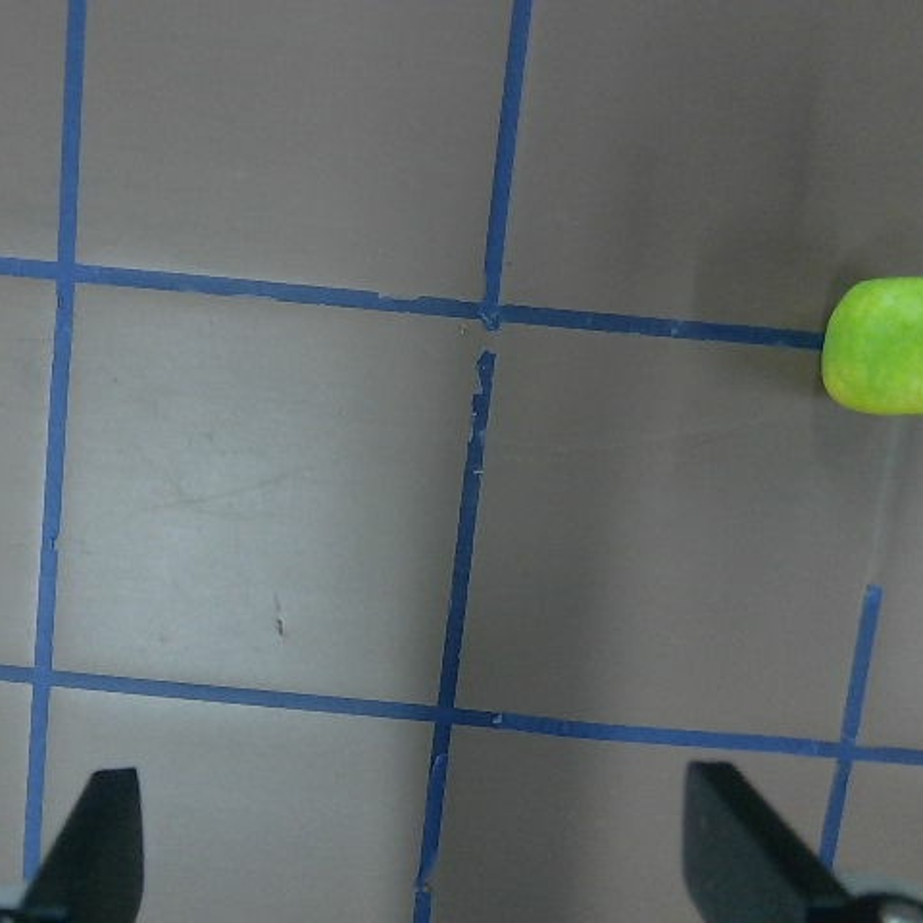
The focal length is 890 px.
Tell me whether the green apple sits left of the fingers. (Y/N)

N.

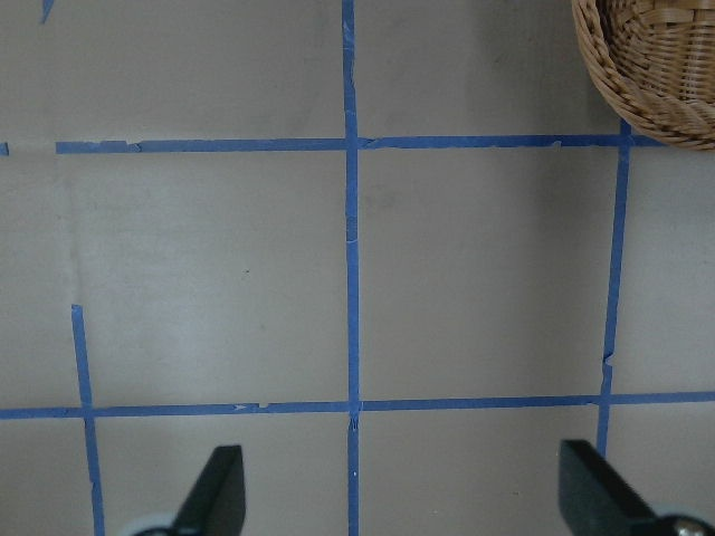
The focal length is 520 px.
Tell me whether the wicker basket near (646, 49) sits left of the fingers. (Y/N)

N.

